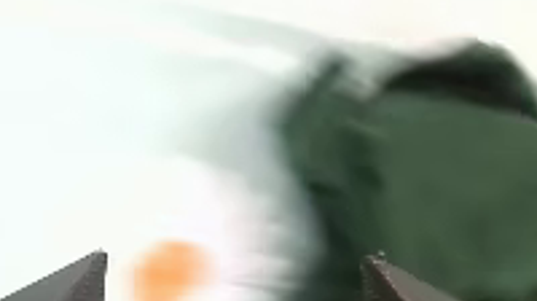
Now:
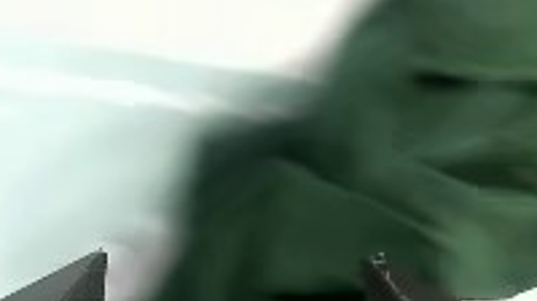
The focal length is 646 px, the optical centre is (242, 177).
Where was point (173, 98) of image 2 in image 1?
[158, 28]
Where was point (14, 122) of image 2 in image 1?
out of view
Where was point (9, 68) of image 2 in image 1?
out of view
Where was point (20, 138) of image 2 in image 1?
out of view
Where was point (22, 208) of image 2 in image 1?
[2, 129]
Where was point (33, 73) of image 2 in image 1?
out of view
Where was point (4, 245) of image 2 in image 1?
out of view
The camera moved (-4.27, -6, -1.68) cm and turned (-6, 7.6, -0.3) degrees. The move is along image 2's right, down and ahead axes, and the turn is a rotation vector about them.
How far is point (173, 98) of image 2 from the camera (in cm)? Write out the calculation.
In image 1: (158, 28)
Lens distortion: small
With the camera's turn undone = (158, 28) rotated by (6, -7.6, 0.3) degrees = (66, -51)
Parallax in y = -51 - 98 = -149 px
Pixels from centre = -51 - 177 = -228 px
Depth = (focal length * move down - pixels from centre * move ahead) / parallax = (646 * (-6) - (-228) * (-1.68)) / (-149) = (-3876 - 383.04) / (-149) = -4259.04 / (-149) = 28.6 cm
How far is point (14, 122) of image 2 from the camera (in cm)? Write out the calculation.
In image 1: out of view, so can't triangulate
Estimated depth ≈ 25.0 cm
